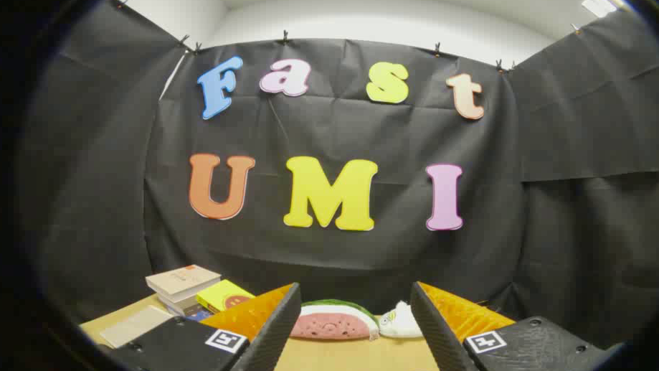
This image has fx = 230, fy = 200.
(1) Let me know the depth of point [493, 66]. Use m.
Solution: 0.851 m
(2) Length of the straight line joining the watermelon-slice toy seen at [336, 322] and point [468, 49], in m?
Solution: 1.555 m
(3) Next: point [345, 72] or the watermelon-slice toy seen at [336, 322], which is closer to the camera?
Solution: the watermelon-slice toy seen at [336, 322]
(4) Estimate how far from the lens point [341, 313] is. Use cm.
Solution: 55.1 cm
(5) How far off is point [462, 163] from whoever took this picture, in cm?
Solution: 83.8 cm
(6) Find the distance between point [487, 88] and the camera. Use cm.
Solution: 85.5 cm
